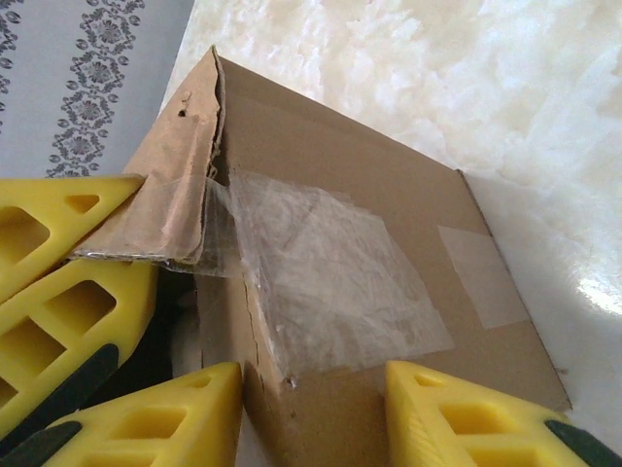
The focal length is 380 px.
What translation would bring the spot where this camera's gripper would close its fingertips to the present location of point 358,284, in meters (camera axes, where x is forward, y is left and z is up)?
(0.010, -0.012, 0.023)

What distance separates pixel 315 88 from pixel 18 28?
1.457ft

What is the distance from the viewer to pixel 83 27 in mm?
527

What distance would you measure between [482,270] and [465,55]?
13.7cm

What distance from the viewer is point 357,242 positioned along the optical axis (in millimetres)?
112

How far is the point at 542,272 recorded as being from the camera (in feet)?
0.614

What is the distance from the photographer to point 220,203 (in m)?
0.089

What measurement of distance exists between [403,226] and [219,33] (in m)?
0.418

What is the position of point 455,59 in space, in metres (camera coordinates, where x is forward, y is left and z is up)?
(0.231, -0.088, 0.108)

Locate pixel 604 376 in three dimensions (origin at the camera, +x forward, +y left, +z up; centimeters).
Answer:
(16.7, -12.9, -6.1)

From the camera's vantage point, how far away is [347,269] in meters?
0.103

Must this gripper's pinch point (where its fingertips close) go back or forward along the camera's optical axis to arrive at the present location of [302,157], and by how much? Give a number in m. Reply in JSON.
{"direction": "forward", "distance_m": 0.021}

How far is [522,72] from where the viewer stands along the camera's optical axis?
0.203m

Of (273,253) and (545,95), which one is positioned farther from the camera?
(545,95)

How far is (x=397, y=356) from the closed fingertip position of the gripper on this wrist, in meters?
0.023

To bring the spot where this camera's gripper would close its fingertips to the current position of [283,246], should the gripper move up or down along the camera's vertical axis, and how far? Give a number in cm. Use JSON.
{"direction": "up", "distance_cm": 3.3}

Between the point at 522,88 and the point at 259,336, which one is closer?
the point at 259,336

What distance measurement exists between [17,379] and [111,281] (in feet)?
0.082

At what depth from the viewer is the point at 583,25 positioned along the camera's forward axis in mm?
184

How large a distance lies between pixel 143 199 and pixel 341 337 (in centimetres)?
5.7

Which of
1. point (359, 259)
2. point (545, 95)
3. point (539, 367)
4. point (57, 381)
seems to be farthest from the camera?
point (545, 95)

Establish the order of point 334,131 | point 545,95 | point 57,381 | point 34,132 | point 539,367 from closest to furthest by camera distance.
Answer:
1. point 57,381
2. point 334,131
3. point 539,367
4. point 545,95
5. point 34,132

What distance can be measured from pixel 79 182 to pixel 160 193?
0.058 ft

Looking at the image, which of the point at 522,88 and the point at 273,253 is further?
the point at 522,88

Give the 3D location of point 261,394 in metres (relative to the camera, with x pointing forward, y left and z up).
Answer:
(0.079, 0.010, -0.033)

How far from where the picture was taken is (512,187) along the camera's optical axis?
0.660 ft

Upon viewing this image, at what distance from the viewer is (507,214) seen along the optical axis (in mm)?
202
